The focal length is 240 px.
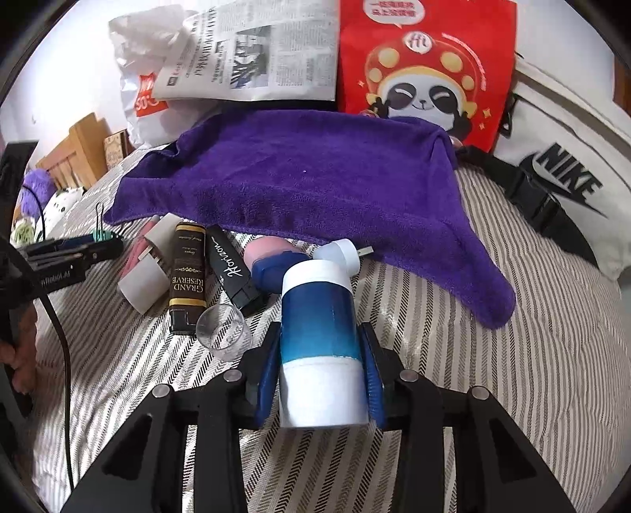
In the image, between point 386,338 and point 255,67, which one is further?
point 255,67

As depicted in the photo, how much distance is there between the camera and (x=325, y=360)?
0.083m

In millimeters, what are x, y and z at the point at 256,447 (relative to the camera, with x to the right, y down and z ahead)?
(-30, 82, 87)

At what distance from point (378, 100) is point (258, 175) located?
18.8cm

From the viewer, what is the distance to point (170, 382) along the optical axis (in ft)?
0.341

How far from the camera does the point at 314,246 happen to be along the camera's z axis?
16.4 cm

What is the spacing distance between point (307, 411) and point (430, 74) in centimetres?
34.3

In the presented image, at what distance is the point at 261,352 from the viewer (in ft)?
0.289

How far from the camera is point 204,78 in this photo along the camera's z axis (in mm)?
240

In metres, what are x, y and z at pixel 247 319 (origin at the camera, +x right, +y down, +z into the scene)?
(-0.041, 0.029, 0.131)

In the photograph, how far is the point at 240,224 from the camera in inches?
6.69

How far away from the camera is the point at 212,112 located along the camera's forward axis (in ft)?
1.116

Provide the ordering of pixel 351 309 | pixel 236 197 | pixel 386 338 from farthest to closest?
pixel 236 197 → pixel 386 338 → pixel 351 309

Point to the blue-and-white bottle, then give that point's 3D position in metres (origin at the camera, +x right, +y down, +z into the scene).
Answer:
[319,335], at (0.000, 0.025, 0.089)

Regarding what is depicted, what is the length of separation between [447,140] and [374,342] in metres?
0.254

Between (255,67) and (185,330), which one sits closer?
(185,330)

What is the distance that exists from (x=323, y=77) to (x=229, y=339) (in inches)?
12.45

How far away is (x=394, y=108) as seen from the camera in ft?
0.827
